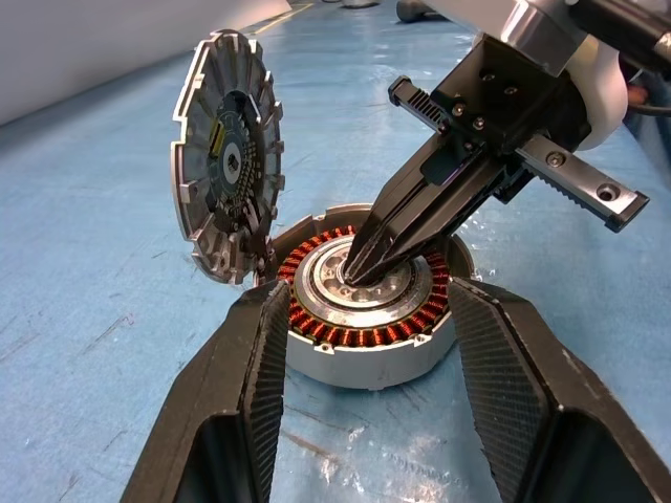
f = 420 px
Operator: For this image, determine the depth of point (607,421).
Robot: The depth is 6.0 centimetres.
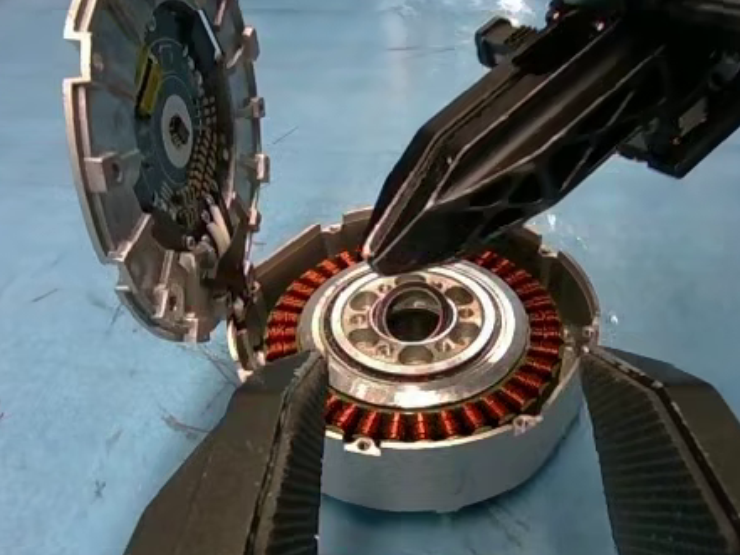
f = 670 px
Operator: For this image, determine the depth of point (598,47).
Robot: The depth is 13.4 centimetres.
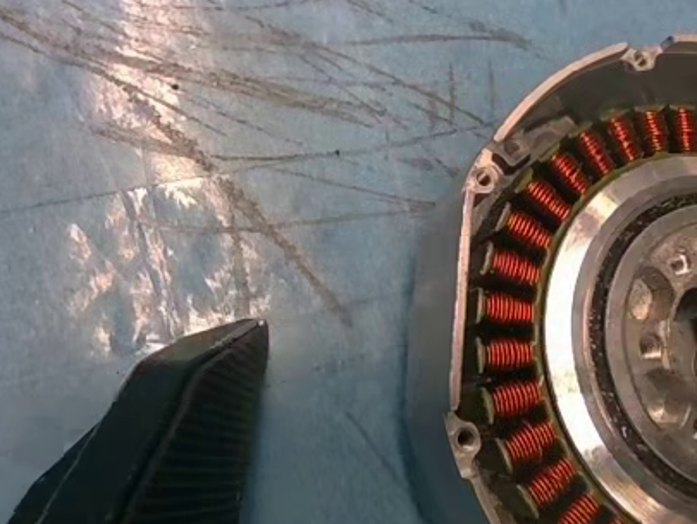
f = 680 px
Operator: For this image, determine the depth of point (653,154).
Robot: The depth is 10.9 centimetres.
